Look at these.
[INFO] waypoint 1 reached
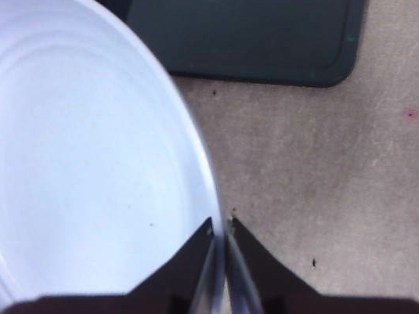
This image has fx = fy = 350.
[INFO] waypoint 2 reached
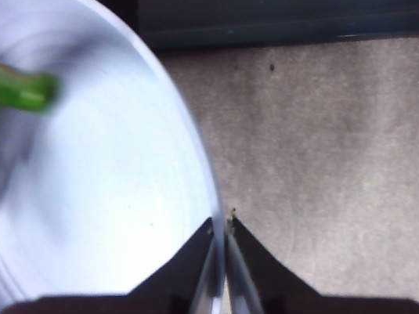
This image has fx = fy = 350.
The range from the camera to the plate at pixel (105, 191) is 6.7 in.
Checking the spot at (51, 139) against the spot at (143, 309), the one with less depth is the spot at (143, 309).
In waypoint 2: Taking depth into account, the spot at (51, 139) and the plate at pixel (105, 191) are 1.6 in apart.
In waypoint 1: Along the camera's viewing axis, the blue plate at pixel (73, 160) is 7.0 in out.
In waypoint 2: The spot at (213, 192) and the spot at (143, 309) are 2.6 in apart.
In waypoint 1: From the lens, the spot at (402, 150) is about 10.3 in away.
